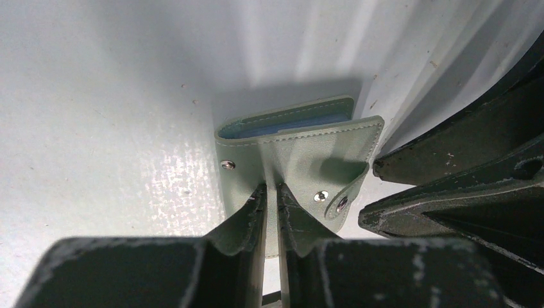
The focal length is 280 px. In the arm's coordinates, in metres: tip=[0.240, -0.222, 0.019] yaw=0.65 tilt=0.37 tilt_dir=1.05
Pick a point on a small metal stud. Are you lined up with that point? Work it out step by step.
Small metal stud: pixel (227, 165)
Going straight down, the gripper lands at: (264, 175)
Error right in the picture ≈ -0.021 m
Error up in the picture ≈ 0.025 m
Picture right, in the arm's axes = (cos(yaw), sin(yaw)) = (cos(0.65), sin(0.65)) = (0.796, 0.605)
Picture up, in the arm's axes = (-sin(yaw), cos(yaw)) = (-0.605, 0.796)
Move = error right * picture right + error up * picture up = -0.021 * (0.796, 0.605) + 0.025 * (-0.605, 0.796) = (-0.032, 0.007) m
Target = tip + move = (0.240, -0.222) + (-0.032, 0.007) = (0.208, -0.215) m
Length of the move = sqrt((-0.032)^2 + 0.007^2) = 0.033 m
Lined up (within 0.02 m)? 0.033 >= 0.02, so no
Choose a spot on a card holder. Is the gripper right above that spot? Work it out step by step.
Card holder: pixel (301, 145)
Going straight down, the gripper lands at: (264, 175)
Error right in the picture ≈ 0.013 m
Error up in the picture ≈ 0.030 m
Picture right, in the arm's axes = (cos(yaw), sin(yaw)) = (cos(0.65), sin(0.65)) = (0.796, 0.605)
Picture up, in the arm's axes = (-sin(yaw), cos(yaw)) = (-0.605, 0.796)
Move = error right * picture right + error up * picture up = 0.013 * (0.796, 0.605) + 0.030 * (-0.605, 0.796) = (-0.008, 0.032) m
Target = tip + move = (0.240, -0.222) + (-0.008, 0.032) = (0.232, -0.190) m
Length of the move = sqrt((-0.008)^2 + 0.032^2) = 0.033 m
Lined up (within 0.02 m)? 0.033 >= 0.02, so no
